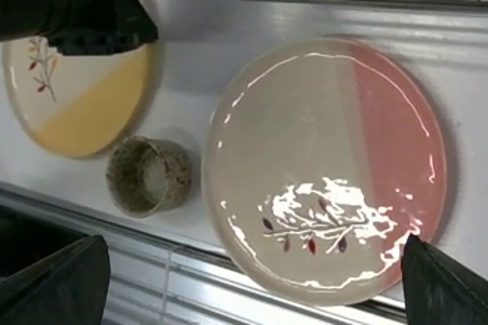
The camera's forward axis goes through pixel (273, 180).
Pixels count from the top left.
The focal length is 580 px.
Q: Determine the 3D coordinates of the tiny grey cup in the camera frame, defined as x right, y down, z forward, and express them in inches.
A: (-4.6, -0.4, 21.5)
